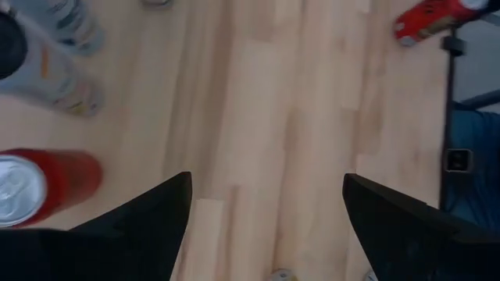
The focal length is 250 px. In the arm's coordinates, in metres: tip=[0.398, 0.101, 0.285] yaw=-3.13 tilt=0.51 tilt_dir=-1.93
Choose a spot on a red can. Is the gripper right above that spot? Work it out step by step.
Red can: pixel (43, 187)
Going straight down, the gripper lands at: (221, 178)
Gap right in the picture ≈ -0.152 m
Gap up in the picture ≈ -0.004 m
Picture right, in the arm's axes = (cos(yaw), sin(yaw)) = (cos(-3.13), sin(-3.13)) = (-1.000, -0.012)
Picture up, in the arm's axes = (-sin(yaw), cos(yaw)) = (0.012, -1.000)
Move = gap right × picture right + gap up × picture up = -0.152 × (-1.000, -0.012) + (-0.004) × (0.012, -1.000) = (0.152, 0.006) m
New position = tip + move = (0.398, 0.101) + (0.152, 0.006) = (0.550, 0.107) m
Distance to move = √(0.152² + 0.006²) = 0.152 m
Lined up (within 0.02 m)? 0.152 ≥ 0.02, so no
